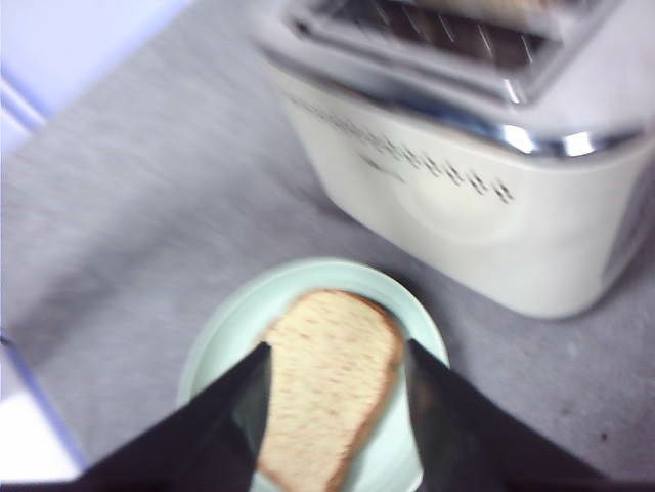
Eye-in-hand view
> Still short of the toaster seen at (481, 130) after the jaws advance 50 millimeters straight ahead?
yes
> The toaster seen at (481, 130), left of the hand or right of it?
right
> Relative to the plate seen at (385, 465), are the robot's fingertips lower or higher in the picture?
higher
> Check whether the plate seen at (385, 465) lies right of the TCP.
yes
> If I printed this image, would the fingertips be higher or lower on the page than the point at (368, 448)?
higher
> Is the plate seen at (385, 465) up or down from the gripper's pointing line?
down
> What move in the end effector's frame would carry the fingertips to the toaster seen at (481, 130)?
right: 65 millimeters, up: 45 millimeters, forward: 109 millimeters
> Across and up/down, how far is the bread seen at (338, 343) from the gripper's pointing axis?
right: 1 millimeter, down: 122 millimeters
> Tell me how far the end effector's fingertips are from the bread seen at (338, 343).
approx. 227 millimeters
